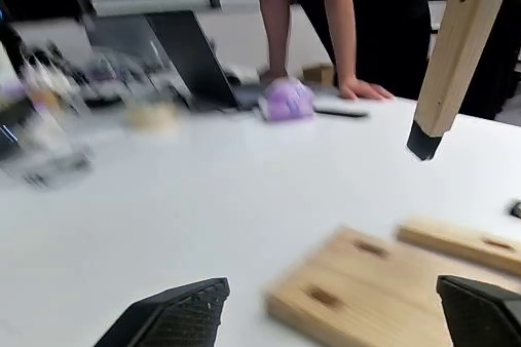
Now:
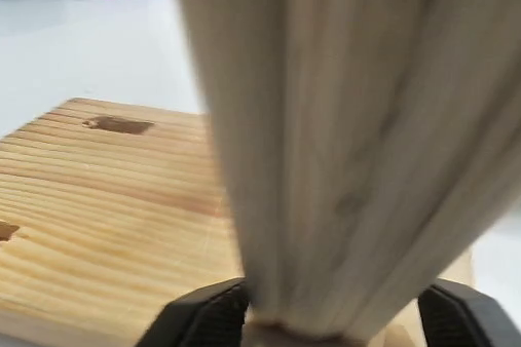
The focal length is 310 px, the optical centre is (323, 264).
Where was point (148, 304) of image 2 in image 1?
[387, 325]
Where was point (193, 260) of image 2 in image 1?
[400, 309]
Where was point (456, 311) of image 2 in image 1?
on the gripper
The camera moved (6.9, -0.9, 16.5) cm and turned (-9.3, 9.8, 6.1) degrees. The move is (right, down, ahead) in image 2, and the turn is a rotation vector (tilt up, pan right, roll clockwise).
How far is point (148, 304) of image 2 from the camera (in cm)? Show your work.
In image 1: (387, 325)
Lens distortion: small
Corrected for the turn = (387, 325) rotated by (9.3, -9.8, -6.1) degrees = (336, 269)
Disparity in x = 336 - 148 = 188 px
Pixels from centre = 336 - 323 = 13 px
Depth = (focal length · move right - pixels from centre · move ahead) / disparity = (310 · 6.9 - 13 · 16.5) / 188 = (2139 - 214.5) / 188 = 1924.5 / 188 = 10.2 cm
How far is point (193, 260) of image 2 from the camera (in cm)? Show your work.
In image 1: (400, 309)
Lens distortion: small
Corrected for the turn = (400, 309) rotated by (9.3, -9.8, -6.1) degrees = (347, 252)
Disparity in x = 347 - 193 = 154 px
Pixels from centre = 347 - 323 = 24 px
Depth = (focal length · move right - pixels from centre · move ahead) / disparity = (310 · 6.9 - 24 · 16.5) / 154 = (2139 - 396) / 154 = 1743 / 154 = 11.3 cm
